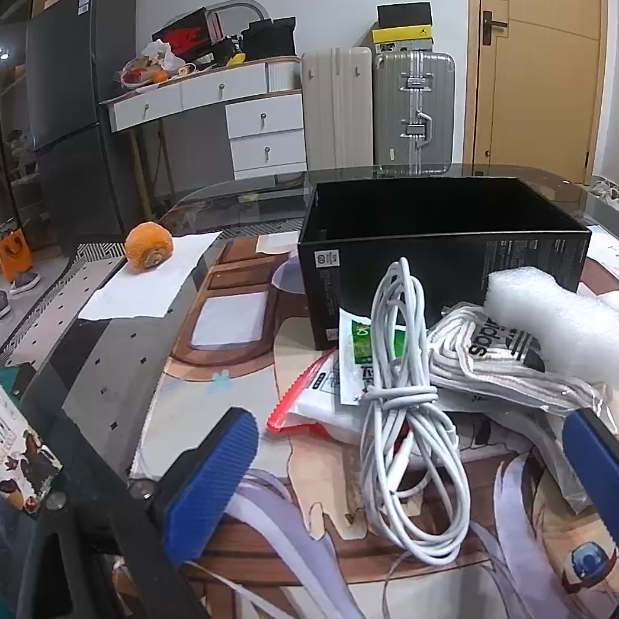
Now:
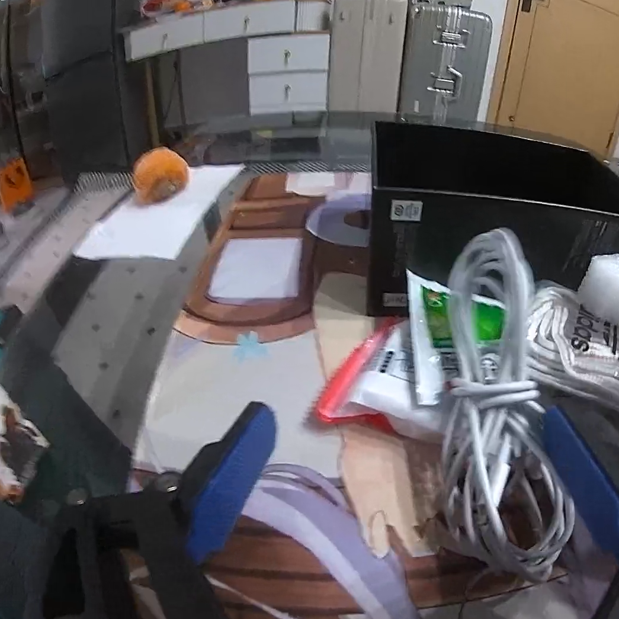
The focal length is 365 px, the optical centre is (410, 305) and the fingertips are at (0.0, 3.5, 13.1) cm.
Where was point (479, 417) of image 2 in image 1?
[382, 417]
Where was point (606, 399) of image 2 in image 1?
[509, 396]
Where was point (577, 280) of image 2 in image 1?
[483, 296]
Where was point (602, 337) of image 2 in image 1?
[503, 342]
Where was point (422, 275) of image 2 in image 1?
[351, 311]
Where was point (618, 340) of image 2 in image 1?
[521, 343]
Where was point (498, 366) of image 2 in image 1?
[400, 375]
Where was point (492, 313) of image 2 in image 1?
[401, 334]
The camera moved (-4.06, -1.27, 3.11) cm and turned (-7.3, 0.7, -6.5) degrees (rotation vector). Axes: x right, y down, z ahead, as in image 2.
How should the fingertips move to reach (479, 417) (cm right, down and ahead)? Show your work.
Match in image 1: (382, 417)
Lens distortion: small
Without the rotation = (382, 417) rotated by (7.3, -0.7, 6.5) degrees = (369, 364)
Parallax in x = 369 - 479 = -110 px
Pixels from centre = 369 - 410 = -41 px
Depth = (focal length · move right - pixels from centre · move ahead) / parallax = (365 · (-4.06) - (-41) · 3.11) / (-110) = (-1481.9 - (-127.51)) / (-110) = -1354.39 / (-110) = 12.3 cm
Right of the camera ≈ 2.4 cm
Down from the camera ≈ 4.0 cm
From the fingertips = (right, down, depth) - fingertips = (2.4, 4.0, 12.3) - (0.0, 3.5, 13.1) = (2.4, 0.5, -0.8) cm
Is that point where the fingertips would close? maybe
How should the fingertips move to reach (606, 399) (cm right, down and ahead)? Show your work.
Match in image 1: (509, 396)
Lens distortion: too large to triangulate
Depth by eye ≈ 12.6 cm
Right of the camera ≈ 7.8 cm
Down from the camera ≈ 3.7 cm
From the fingertips = (right, down, depth) - fingertips = (7.8, 3.7, 12.6) - (0.0, 3.5, 13.1) = (7.8, 0.2, -0.5) cm
Is that point where the fingertips would close? no
